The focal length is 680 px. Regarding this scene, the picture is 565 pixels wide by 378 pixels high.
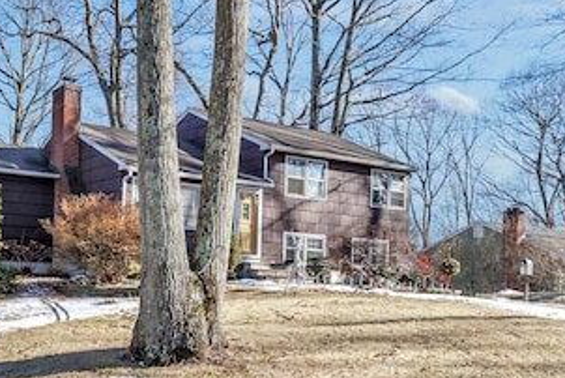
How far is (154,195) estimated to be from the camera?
5.73 meters

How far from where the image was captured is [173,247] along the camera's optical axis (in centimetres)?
572

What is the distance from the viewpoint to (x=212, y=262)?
632cm

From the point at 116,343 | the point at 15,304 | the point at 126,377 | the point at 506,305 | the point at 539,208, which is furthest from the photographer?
the point at 539,208

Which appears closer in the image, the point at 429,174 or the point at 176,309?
the point at 176,309

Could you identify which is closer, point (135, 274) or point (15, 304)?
point (15, 304)

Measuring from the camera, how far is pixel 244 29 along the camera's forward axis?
683cm

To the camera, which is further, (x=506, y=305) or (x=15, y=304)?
(x=506, y=305)

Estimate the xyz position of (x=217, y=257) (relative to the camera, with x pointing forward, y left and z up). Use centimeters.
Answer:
(639, 62, -64)

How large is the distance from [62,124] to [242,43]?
11.2 meters

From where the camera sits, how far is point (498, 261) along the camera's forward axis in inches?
985

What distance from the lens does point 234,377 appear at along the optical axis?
5398mm

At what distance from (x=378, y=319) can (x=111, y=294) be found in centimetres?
443

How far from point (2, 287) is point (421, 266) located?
12.1 metres

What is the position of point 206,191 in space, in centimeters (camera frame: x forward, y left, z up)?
(666, 75, -3)

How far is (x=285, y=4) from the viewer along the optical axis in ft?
79.7

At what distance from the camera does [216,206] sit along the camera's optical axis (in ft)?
21.6

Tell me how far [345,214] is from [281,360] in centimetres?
1409

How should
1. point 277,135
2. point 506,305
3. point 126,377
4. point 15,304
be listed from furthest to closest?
point 277,135
point 506,305
point 15,304
point 126,377

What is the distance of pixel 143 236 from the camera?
5.83 metres

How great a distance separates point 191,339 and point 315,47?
1896 cm

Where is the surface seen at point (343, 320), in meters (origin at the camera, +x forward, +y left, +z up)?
(8.35, -0.70, -1.57)

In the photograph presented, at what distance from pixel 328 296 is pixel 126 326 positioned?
4092 mm
